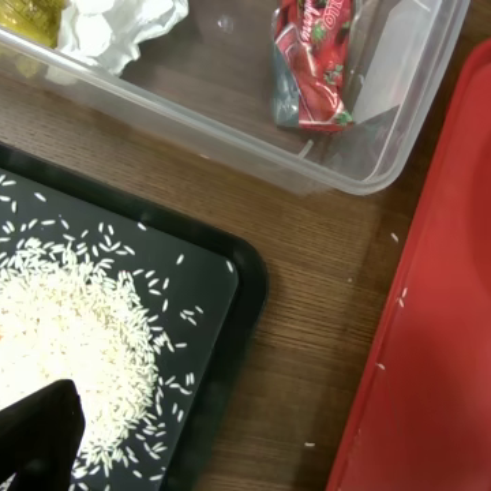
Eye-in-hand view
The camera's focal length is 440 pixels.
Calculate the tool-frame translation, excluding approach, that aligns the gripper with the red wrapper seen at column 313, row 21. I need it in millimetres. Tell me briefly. You'd move 8 millimetres to the right and 77 millimetres up.
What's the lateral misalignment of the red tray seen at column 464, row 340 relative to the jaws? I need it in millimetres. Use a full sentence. The lateral move that lines the hand up with the red tray seen at column 464, row 340 is 114 millimetres to the right.
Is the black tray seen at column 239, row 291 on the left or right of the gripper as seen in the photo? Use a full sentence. The black tray seen at column 239, row 291 lies to the gripper's left.
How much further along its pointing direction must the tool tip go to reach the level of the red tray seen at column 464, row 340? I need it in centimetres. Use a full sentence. Measured along the approach axis, the fingertips are short of the red tray seen at column 464, row 340 by 17.4 centimetres.
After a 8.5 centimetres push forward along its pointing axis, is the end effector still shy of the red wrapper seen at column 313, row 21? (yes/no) yes
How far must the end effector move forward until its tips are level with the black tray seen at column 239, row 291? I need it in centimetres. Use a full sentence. The remaining forward travel before the fingers are even with the black tray seen at column 239, row 291 is 15.4 centimetres.
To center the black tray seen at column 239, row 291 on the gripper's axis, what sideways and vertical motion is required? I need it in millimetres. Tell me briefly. You'd move 35 millimetres to the left and 67 millimetres down.
